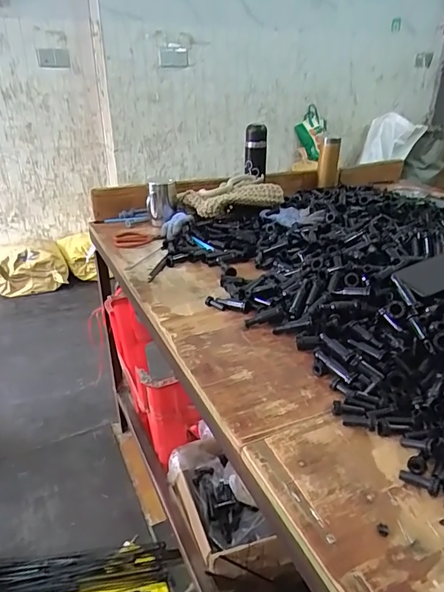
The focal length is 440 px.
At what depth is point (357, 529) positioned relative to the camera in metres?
0.402

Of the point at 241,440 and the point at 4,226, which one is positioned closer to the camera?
the point at 241,440

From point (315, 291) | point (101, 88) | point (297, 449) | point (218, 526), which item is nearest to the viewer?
point (297, 449)

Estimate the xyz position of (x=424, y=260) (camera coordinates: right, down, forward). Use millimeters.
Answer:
(319, -56, 685)

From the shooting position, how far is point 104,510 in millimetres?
1242

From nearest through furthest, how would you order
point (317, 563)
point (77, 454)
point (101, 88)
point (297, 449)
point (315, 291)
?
point (317, 563) < point (297, 449) < point (315, 291) < point (77, 454) < point (101, 88)

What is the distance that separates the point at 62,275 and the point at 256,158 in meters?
1.392

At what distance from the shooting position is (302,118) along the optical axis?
270.8cm

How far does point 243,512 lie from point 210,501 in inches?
3.16

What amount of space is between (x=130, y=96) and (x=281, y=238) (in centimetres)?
187.3

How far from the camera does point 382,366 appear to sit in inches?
22.44

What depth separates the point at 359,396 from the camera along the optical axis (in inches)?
21.34

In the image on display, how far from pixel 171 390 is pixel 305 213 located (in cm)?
51.5

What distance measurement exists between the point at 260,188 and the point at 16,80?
1895 millimetres

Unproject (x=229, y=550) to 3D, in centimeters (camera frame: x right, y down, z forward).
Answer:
(1.6, 52.5, 89.8)

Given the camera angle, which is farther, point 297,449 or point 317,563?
point 297,449

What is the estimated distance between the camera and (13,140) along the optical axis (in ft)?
7.688

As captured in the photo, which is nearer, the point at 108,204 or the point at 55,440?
the point at 108,204

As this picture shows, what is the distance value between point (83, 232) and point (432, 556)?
2.639 m

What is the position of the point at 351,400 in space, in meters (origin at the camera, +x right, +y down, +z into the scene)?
(0.159, 0.129, 0.538)

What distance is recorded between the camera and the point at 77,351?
1851mm

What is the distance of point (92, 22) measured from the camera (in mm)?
2129

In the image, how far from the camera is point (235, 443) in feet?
1.638
